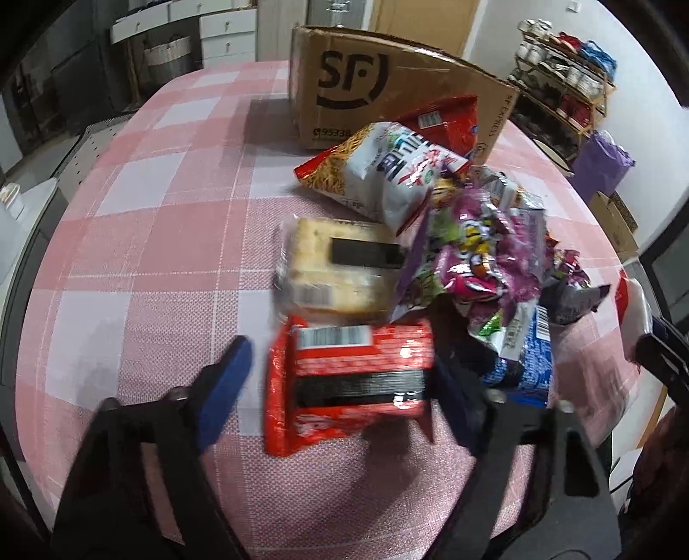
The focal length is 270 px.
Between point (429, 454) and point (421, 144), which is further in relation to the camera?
point (421, 144)

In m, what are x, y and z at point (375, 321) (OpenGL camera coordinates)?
(0.019, -0.024, -0.136)

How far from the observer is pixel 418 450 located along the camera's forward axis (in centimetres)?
10.8

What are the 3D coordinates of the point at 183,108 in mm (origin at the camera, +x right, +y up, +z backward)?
(-222, 239, -281)

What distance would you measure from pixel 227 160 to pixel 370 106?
0.437ft

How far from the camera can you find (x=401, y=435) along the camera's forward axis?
11.2 cm

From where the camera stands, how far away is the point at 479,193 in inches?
4.94

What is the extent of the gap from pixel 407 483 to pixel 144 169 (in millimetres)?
320

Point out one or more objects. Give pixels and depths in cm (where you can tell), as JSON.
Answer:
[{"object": "black band", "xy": [357, 379]}, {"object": "pink checked table", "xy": [142, 241], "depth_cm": 15.4}, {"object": "shoe rack", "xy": [565, 89]}, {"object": "purple bag", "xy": [603, 159]}, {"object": "white-and-red chip bag", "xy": [387, 172], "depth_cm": 14.7}, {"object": "beige cracker pack", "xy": [340, 272], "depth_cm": 14.1}]

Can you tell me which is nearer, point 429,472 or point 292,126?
point 429,472

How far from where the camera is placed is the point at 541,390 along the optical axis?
10.6 cm

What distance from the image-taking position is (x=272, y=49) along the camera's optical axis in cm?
123.3

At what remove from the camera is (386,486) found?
0.317 feet

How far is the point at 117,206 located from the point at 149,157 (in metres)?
0.076

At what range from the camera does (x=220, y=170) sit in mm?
203

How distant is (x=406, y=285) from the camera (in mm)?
119

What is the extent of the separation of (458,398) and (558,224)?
0.968 ft

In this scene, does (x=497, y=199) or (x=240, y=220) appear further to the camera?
(x=240, y=220)
